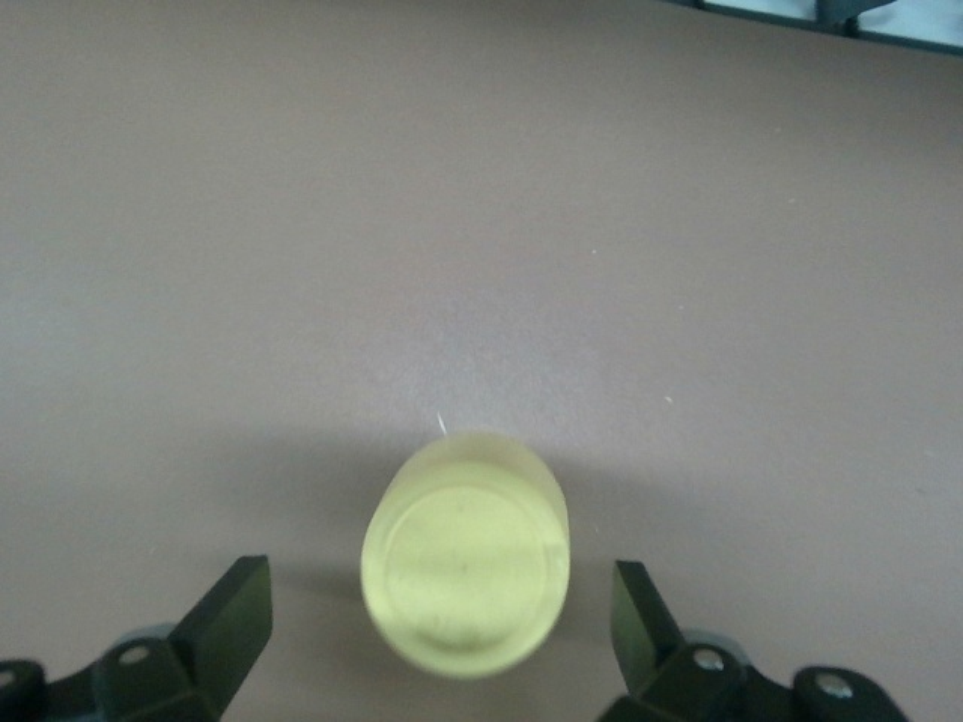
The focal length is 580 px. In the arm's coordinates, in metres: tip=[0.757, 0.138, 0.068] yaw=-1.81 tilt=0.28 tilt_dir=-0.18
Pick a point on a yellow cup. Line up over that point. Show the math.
Yellow cup: pixel (467, 540)
Where the gripper would land: (446, 575)
Offset right in the picture ≈ 0.007 m
Offset up in the picture ≈ 0.011 m
Picture right, in the arm's axes = (cos(yaw), sin(yaw)) = (cos(-1.81), sin(-1.81)) = (-0.237, -0.972)
Picture up, in the arm's axes = (-sin(yaw), cos(yaw)) = (0.972, -0.237)
Move = offset right × picture right + offset up × picture up = 0.007 × (-0.237, -0.972) + 0.011 × (0.972, -0.237) = (0.009, -0.009) m
Goal = tip + move = (0.757, 0.138) + (0.009, -0.009) = (0.766, 0.129) m
Length of the move = √(0.009² + (-0.009)²) = 0.013 m
Lined up before the move (within 0.02 m)? 0.013 < 0.02, so yes
